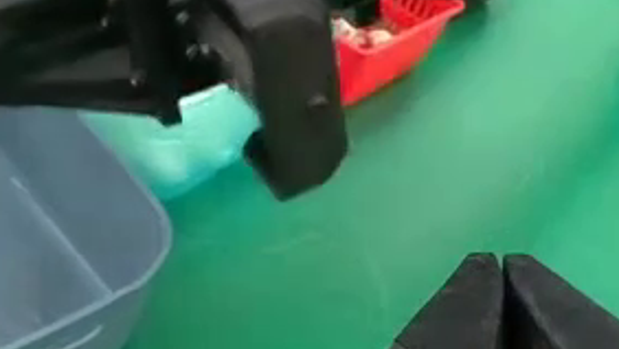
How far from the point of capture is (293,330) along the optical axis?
31.5 cm

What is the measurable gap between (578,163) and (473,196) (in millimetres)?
99

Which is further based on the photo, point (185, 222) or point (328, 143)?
point (185, 222)

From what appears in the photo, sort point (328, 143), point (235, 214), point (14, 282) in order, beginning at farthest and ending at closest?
point (235, 214), point (14, 282), point (328, 143)

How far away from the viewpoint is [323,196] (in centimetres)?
37.7

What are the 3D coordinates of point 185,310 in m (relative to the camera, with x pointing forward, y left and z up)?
(0.311, 0.050, -0.057)

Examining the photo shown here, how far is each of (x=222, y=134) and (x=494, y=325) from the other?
0.905 feet

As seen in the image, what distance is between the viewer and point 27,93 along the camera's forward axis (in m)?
0.201

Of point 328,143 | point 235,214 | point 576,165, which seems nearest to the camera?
point 328,143

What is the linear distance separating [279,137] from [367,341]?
0.160 m

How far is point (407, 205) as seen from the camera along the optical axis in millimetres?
387

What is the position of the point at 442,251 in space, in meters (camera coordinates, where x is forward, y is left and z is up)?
(0.368, -0.070, -0.040)

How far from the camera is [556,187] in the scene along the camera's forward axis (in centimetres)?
42.9

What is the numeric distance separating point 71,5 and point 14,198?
0.517 feet

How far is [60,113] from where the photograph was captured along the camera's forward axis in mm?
301

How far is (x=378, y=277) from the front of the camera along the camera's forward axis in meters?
0.346

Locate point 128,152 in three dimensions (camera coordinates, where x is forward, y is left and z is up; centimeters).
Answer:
(32.3, 7.6, 1.0)

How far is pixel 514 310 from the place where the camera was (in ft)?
0.279

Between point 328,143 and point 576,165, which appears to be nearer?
point 328,143

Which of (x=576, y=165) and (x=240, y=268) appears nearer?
(x=240, y=268)

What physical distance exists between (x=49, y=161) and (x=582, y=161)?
320 millimetres

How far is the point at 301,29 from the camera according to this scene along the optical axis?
0.579ft

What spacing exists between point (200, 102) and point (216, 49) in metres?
0.126
